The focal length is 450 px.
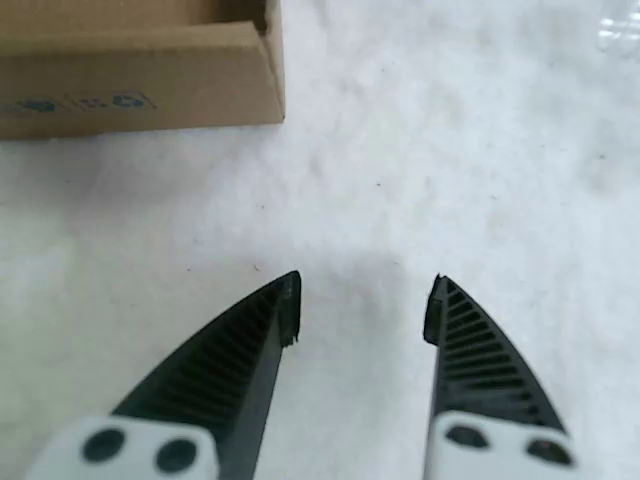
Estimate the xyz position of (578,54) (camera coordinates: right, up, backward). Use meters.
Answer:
(0.099, 0.074, -0.180)

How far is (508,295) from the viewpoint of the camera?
169 mm

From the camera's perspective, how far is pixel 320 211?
6.80 inches

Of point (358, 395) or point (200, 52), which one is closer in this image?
point (200, 52)

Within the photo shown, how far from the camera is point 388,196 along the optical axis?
174 mm

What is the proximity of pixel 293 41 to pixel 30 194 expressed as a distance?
0.384 feet

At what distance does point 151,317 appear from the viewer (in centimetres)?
16.6

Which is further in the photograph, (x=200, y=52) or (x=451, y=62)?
(x=451, y=62)

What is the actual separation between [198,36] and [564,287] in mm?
150

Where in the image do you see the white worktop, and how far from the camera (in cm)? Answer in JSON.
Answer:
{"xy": [450, 150], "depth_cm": 17.7}

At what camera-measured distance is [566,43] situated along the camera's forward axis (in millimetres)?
180

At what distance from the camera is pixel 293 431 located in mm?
162

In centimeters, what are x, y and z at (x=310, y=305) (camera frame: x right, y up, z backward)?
(-0.7, -2.4, -16.8)

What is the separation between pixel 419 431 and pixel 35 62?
0.536 feet

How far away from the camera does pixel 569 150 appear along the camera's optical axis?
0.177m

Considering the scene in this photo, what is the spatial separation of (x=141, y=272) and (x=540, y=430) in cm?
14.0

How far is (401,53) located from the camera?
181 millimetres
